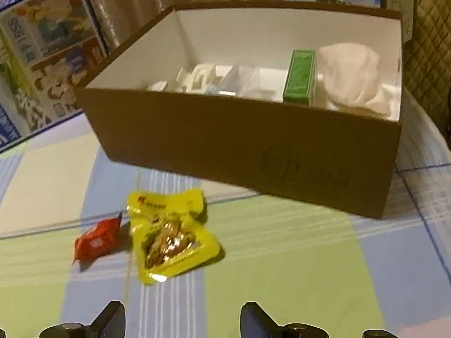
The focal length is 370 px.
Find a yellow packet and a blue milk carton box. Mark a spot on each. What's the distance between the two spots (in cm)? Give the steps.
Yellow packet: at (171, 242), depth ≈ 35.0 cm
Blue milk carton box: at (2, 75), depth ≈ 47.3 cm
Difference in the image plane ≈ 35.6 cm
Depth difference = 47.3 - 35.0 = 12.3 cm
Total distance = sqrt(difference in the image plane^2 + depth difference^2) = sqrt(35.6^2 + 12.3^2) = 37.7 cm
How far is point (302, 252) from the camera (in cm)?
32.5
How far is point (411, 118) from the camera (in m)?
0.391
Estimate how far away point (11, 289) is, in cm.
38.5
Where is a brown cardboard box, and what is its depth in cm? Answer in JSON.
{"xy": [299, 152], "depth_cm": 30.5}
